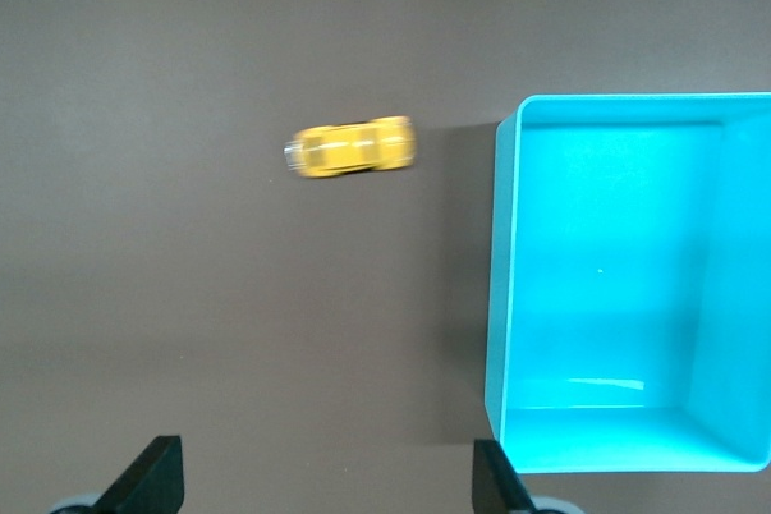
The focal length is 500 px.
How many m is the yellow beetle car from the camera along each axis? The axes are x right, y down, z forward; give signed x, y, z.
[-0.013, -0.116, 0.477]
